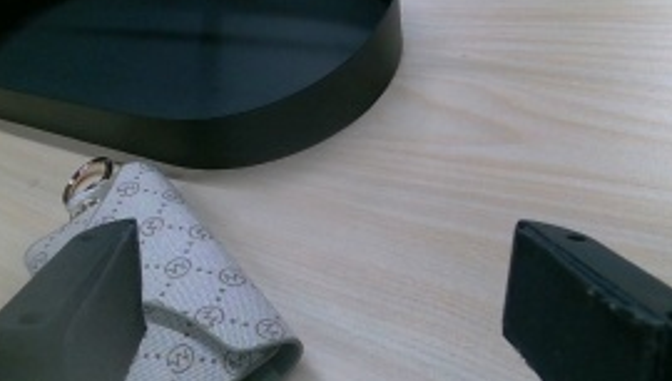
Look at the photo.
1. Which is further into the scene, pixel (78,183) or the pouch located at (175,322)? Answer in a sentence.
Of pixel (78,183) and the pouch located at (175,322), the one with the larger depth is pixel (78,183).
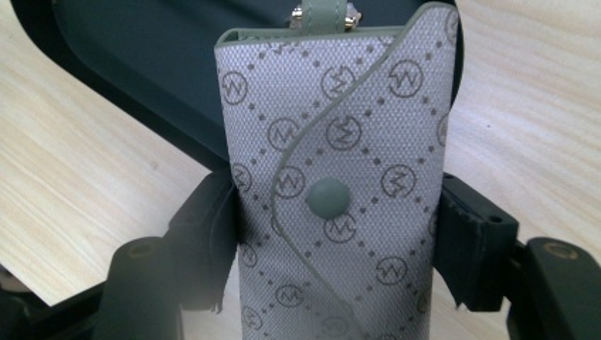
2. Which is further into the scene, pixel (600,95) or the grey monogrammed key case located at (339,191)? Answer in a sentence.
Of pixel (600,95) and the grey monogrammed key case located at (339,191), the one with the larger depth is pixel (600,95).
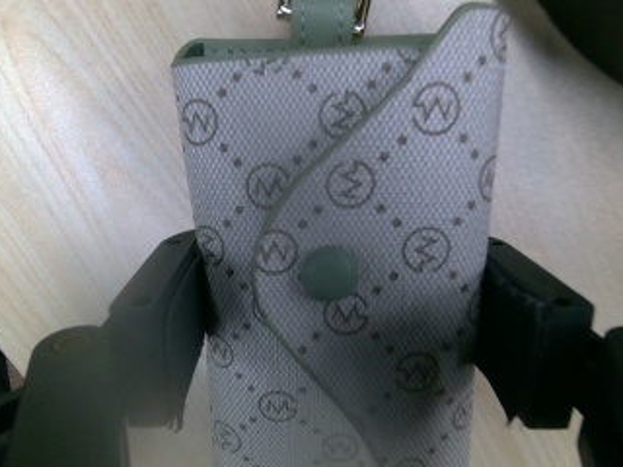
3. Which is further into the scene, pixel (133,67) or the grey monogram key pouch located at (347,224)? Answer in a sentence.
Of pixel (133,67) and the grey monogram key pouch located at (347,224), the one with the larger depth is pixel (133,67).
